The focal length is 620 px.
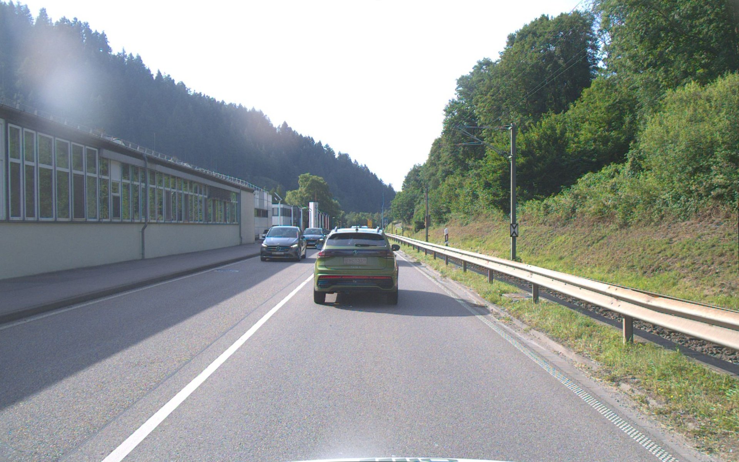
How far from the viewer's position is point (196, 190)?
33.7 metres

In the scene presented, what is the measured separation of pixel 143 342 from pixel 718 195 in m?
24.4

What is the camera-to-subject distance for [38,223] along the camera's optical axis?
55.9ft

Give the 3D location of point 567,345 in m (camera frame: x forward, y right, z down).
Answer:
(7.99, 2.47, 1.45)

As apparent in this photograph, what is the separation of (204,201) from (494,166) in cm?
3304

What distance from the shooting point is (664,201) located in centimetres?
3008

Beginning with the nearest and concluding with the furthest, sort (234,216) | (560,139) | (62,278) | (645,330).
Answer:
(645,330), (62,278), (234,216), (560,139)

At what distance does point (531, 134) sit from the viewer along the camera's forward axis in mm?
59528

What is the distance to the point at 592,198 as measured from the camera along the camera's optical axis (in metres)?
37.3

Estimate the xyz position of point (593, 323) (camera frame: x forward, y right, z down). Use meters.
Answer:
(8.86, 3.11, 1.31)

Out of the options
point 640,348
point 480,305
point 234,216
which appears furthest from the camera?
point 234,216

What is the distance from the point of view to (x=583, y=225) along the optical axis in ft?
132

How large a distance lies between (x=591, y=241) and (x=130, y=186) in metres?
24.5

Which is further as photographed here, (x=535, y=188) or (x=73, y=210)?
(x=535, y=188)

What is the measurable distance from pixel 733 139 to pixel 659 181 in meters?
4.71

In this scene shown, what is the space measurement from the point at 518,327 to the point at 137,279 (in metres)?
10.7

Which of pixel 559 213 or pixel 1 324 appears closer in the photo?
pixel 1 324

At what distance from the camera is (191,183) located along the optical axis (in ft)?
108

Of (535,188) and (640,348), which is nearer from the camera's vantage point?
(640,348)

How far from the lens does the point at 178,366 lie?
22.5 ft

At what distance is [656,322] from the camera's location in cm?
657

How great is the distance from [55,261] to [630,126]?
2073 inches

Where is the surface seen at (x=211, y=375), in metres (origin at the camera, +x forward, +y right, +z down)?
(6.45, -1.70, 1.46)
